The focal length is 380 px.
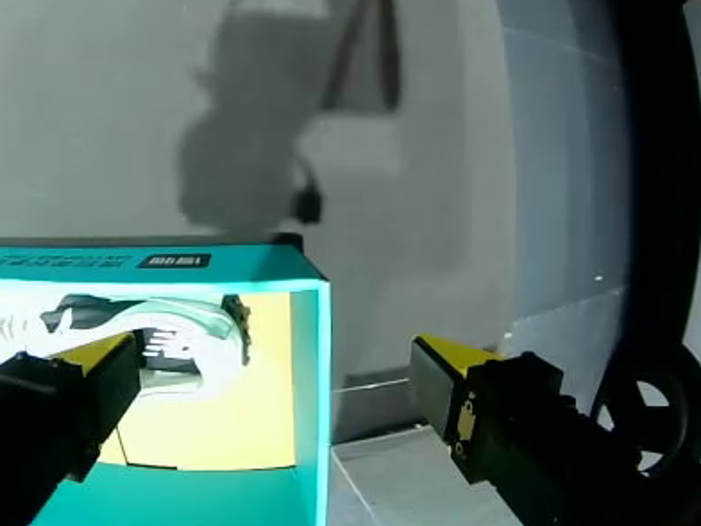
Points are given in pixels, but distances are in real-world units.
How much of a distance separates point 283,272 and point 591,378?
227.6 cm

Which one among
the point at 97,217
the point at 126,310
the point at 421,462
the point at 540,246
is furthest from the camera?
the point at 540,246

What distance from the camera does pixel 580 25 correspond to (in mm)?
1336

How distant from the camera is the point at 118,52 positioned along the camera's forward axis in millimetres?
283

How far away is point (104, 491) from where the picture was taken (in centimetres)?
31.7

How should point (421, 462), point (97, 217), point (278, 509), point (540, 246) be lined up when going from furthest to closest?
point (540, 246)
point (421, 462)
point (278, 509)
point (97, 217)

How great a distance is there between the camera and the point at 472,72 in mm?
397

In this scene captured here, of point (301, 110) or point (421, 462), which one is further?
point (421, 462)

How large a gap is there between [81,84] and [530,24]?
1661 mm

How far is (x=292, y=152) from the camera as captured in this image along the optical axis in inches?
14.07

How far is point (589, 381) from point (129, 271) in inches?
93.03

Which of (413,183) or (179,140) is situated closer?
(179,140)

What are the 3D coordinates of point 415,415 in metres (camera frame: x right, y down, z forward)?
(0.091, 0.205, 0.472)

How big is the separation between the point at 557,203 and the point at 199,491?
5.241ft

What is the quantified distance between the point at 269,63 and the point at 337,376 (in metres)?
0.347

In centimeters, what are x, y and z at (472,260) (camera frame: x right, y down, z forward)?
(14.9, 0.0, 44.5)

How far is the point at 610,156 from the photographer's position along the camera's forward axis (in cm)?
151.6

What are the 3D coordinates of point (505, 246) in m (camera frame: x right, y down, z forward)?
(0.198, -0.015, 0.455)

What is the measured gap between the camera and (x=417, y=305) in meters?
0.434

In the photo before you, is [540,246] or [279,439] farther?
[540,246]

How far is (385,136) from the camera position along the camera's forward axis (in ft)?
1.250

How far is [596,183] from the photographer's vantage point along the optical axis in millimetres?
1511

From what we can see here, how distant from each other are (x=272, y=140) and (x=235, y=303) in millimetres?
167
